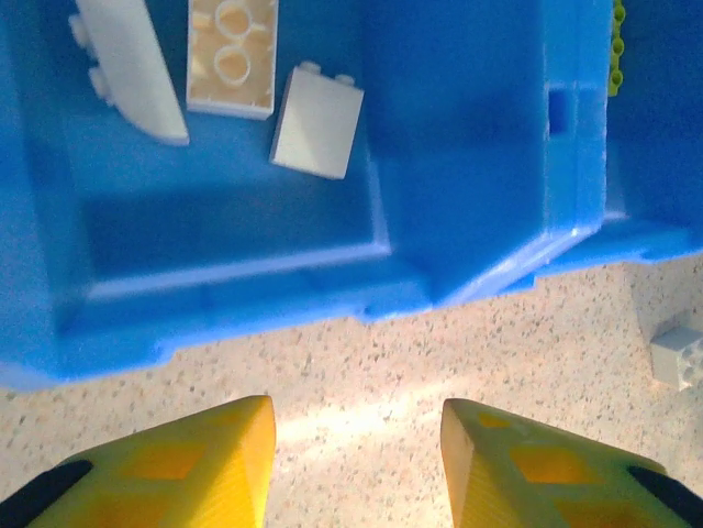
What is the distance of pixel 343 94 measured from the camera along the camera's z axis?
7.08 inches

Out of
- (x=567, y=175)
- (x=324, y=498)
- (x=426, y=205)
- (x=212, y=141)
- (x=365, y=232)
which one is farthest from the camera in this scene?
(x=324, y=498)

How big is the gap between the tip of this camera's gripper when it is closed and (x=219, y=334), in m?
0.069

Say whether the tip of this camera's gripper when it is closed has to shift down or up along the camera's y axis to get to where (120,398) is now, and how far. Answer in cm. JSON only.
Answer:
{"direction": "down", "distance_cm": 2.6}

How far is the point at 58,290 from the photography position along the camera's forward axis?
0.130 metres

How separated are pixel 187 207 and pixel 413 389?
0.504 ft

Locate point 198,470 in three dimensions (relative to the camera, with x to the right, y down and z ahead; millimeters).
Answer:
(-22, 30, 62)

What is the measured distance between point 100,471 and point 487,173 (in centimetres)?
11.3

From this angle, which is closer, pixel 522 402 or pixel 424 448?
pixel 424 448

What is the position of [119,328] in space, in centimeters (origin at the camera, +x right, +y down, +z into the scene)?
(-7.3, 2.0, 13.3)

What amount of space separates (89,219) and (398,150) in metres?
0.128

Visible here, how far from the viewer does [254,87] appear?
161 mm

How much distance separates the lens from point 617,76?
0.238 meters

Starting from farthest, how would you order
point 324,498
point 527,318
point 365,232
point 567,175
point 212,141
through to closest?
point 527,318 → point 324,498 → point 365,232 → point 212,141 → point 567,175

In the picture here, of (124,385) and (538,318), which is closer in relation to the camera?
(124,385)

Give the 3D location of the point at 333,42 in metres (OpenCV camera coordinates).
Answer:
(-0.008, -0.099, 0.191)

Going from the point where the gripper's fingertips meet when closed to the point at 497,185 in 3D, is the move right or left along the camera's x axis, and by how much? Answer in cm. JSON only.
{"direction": "right", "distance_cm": 4.0}

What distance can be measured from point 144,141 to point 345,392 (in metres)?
0.153

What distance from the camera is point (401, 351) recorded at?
23.4 centimetres

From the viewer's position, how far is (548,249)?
122 mm

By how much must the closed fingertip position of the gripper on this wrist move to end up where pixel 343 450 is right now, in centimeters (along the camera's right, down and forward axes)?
(-0.6, 6.7, 13.9)

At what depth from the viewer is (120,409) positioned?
18.9 cm

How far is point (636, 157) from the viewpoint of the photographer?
0.784 ft

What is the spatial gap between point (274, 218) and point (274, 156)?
30 mm

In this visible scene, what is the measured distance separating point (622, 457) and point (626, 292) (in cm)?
26.7

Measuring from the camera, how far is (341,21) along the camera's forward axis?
190 millimetres

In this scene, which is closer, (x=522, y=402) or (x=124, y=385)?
(x=124, y=385)
